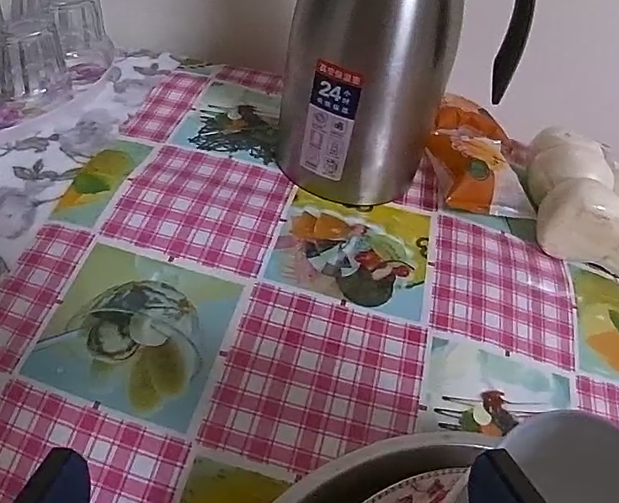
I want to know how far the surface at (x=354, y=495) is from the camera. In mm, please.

208

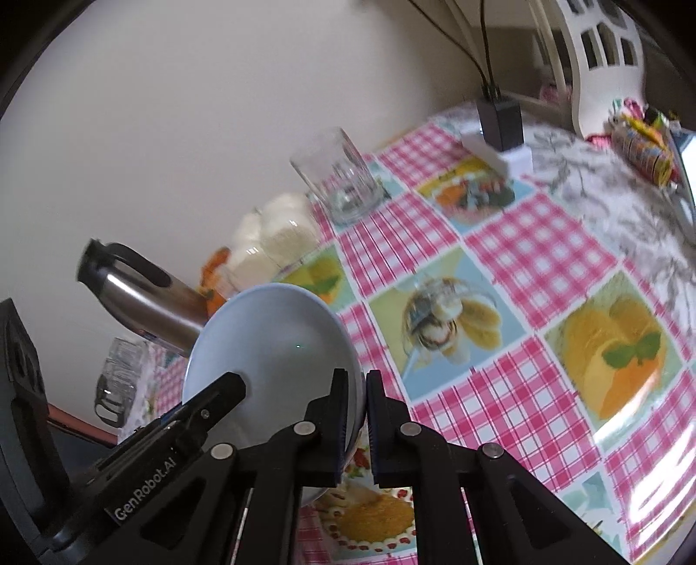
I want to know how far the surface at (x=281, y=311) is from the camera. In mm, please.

149

